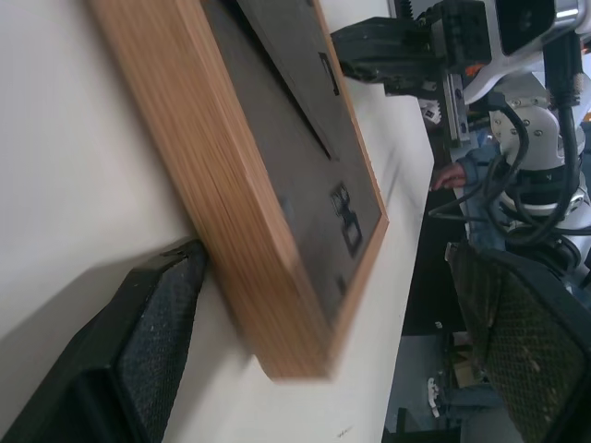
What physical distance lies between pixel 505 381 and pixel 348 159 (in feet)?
0.357

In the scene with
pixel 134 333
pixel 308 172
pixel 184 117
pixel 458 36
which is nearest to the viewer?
pixel 134 333

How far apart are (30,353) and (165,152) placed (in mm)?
50

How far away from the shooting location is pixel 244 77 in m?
0.094

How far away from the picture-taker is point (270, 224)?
88mm

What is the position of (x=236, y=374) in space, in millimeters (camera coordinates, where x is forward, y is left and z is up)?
(105, 17, -44)

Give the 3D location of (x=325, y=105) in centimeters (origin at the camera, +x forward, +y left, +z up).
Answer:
(15.0, -1.2, 4.9)

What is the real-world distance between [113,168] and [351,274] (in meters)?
0.082

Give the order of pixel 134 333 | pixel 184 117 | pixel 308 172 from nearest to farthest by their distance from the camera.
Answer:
pixel 134 333, pixel 184 117, pixel 308 172

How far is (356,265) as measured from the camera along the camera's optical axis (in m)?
0.137

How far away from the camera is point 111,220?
0.268 ft

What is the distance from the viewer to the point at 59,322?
71 millimetres

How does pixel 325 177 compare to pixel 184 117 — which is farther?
pixel 325 177

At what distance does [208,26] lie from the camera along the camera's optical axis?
83 millimetres

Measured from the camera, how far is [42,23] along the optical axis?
0.244 ft

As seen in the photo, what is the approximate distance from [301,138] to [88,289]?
0.075 m

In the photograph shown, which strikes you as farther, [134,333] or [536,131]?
[536,131]

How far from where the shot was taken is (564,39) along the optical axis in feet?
0.595

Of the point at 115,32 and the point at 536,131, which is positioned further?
the point at 536,131

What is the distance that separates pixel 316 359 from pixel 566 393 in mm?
53

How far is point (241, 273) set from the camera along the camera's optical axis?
0.093 metres

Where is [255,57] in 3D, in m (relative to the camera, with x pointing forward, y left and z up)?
(0.103, 0.011, 0.047)

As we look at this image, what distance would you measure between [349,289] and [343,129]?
0.079m
